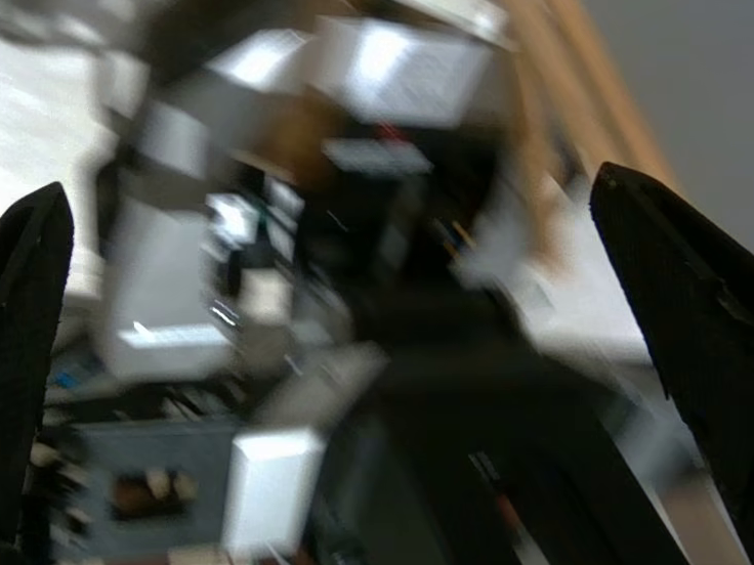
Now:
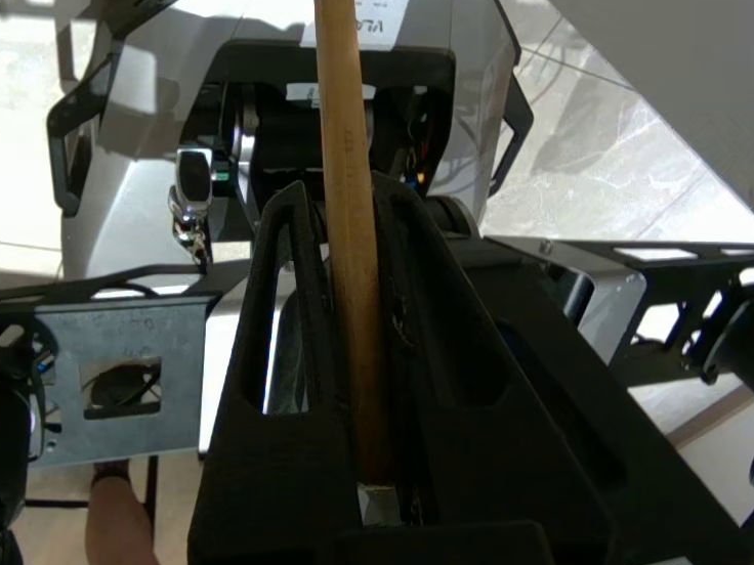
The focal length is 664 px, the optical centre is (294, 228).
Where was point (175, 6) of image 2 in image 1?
[214, 69]
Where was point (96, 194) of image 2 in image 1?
[128, 241]
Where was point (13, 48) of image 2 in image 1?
[48, 78]
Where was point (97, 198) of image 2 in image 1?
[129, 244]
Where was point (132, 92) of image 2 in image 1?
[167, 149]
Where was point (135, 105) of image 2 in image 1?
[169, 162]
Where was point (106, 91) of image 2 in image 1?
[140, 145]
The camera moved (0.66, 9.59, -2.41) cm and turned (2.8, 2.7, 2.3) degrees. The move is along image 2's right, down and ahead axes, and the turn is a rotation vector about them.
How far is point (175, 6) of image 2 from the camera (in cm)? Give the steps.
In image 1: (214, 69)
Lens distortion: small
Without the rotation = (214, 69) rotated by (-2.8, -2.7, -2.3) degrees = (177, 106)
Parallax in y = 106 − 6 = 100 px
Pixels from centre = 106 − 228 = -122 px
Depth = (focal length × move down − pixels from centre × move ahead) / parallax = (664 × 9.59 − (-122) × (-2.41)) / 100 = (6367.76 − 294.02) / 100 = 6073.74 / 100 = 60.7 cm
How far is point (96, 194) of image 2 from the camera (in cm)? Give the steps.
In image 1: (128, 241)
Lens distortion: small
Without the rotation = (128, 241) rotated by (-2.8, -2.7, -2.3) degrees = (95, 281)
Parallax in y = 281 − 194 = 87 px
Pixels from centre = 281 − 228 = 53 px
Depth = (focal length × move down − pixels from centre × move ahead) / parallax = (664 × 9.59 − 53 × (-2.41)) / 87 = (6367.76 − (-127.73)) / 87 = 6495.49 / 87 = 74.7 cm
